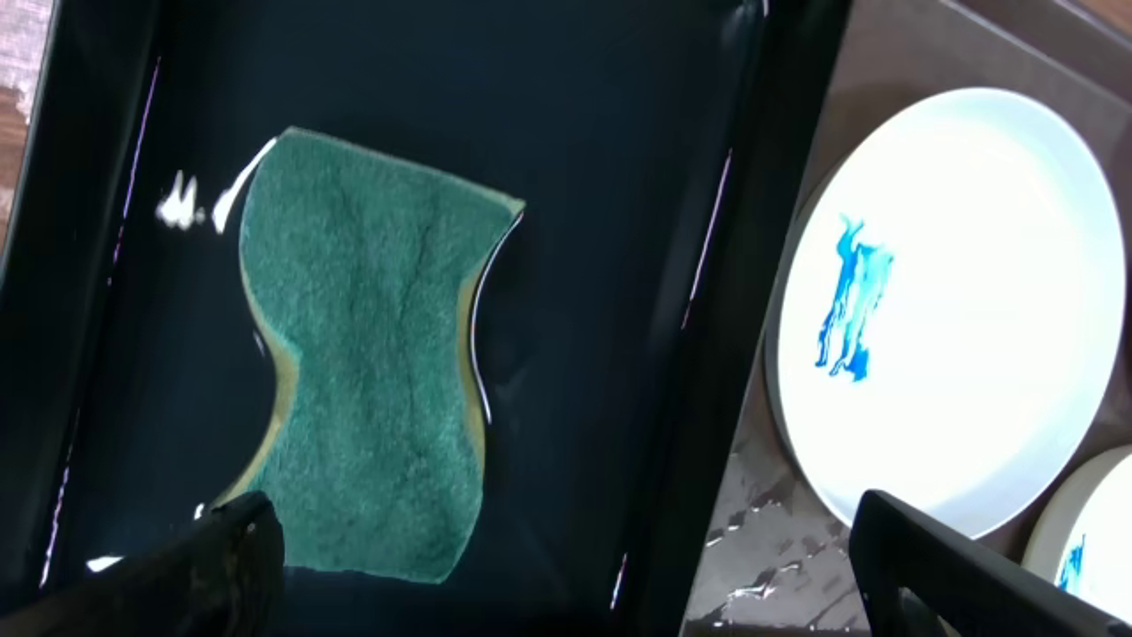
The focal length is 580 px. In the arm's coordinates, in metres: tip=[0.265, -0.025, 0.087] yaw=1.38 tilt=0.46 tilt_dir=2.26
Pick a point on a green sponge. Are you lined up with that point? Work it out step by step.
Green sponge: at (372, 232)
Spot straight below the gripper: (488, 414)
Error right in the image ~ -0.029 m
Error up in the image ~ 0.049 m
Image right, in the arm's axes = (cos(yaw), sin(yaw)) = (cos(1.38), sin(1.38)) = (0.190, 0.982)
Image up, in the arm's axes = (-sin(yaw), cos(yaw)) = (-0.982, 0.190)
Move = error right * image right + error up * image up = -0.029 * (0.190, 0.982) + 0.049 * (-0.982, 0.190) = (-0.054, -0.019) m
Goal = tip + move = (0.265, -0.025) + (-0.054, -0.019) = (0.211, -0.044) m
Distance to move = sqrt((-0.054)**2 + (-0.019)**2) = 0.057 m
Lined up (within 0.02 m)? 0.057 >= 0.02, so no
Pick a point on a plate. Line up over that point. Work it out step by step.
Plate: at (941, 353)
Spot straight below the gripper: (488, 414)
Error right in the image ~ 0.207 m
Error up in the image ~ 0.003 m
Image right, in the arm's axes = (cos(yaw), sin(yaw)) = (cos(1.38), sin(1.38)) = (0.190, 0.982)
Image up, in the arm's axes = (-sin(yaw), cos(yaw)) = (-0.982, 0.190)
Move = error right * image right + error up * image up = 0.207 * (0.190, 0.982) + 0.003 * (-0.982, 0.190) = (0.036, 0.204) m
Goal = tip + move = (0.265, -0.025) + (0.036, 0.204) = (0.301, 0.179) m
Distance to move = sqrt(0.036**2 + 0.204**2) = 0.207 m
Lined up before moving (within 0.02 m)? 0.207 >= 0.02, so no
